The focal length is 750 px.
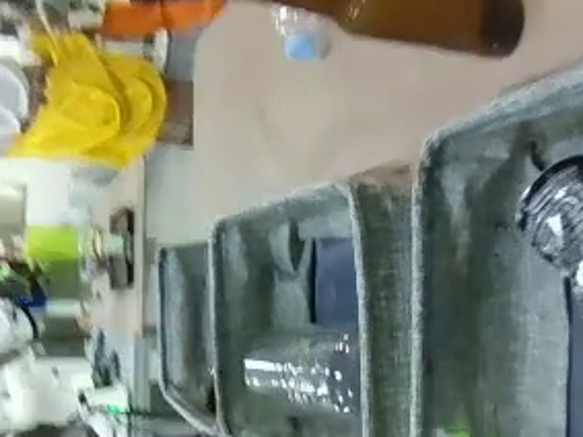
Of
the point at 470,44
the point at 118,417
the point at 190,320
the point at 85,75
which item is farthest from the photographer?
the point at 85,75

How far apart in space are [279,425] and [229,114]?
1.593ft

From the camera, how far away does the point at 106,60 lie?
259.7 cm

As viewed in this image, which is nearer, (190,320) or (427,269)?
(427,269)

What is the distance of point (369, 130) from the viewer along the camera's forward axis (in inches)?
25.20

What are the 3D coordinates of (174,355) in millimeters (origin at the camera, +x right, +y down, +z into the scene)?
(-157, 185, 989)

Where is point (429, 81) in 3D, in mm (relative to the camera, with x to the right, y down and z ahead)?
(105, -103, 552)

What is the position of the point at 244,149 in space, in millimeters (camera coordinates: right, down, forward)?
(-60, -89, 959)

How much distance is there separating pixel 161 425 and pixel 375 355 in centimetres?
196.5

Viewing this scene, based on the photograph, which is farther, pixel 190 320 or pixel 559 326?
pixel 190 320

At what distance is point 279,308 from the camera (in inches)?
28.31

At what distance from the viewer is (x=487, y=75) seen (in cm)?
48.4

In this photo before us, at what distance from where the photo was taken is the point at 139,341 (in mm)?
2289

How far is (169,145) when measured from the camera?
2579 mm

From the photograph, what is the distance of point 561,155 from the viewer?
1.305ft

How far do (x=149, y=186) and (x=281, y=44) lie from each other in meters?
1.66

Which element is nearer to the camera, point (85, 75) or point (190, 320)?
point (190, 320)

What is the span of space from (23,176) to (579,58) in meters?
5.22

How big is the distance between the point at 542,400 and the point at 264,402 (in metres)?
0.35

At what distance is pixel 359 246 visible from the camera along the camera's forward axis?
452 millimetres

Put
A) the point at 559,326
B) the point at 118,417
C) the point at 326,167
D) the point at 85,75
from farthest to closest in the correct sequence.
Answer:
1. the point at 85,75
2. the point at 118,417
3. the point at 326,167
4. the point at 559,326

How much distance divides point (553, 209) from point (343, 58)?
0.39 meters

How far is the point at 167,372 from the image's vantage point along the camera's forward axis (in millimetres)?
993
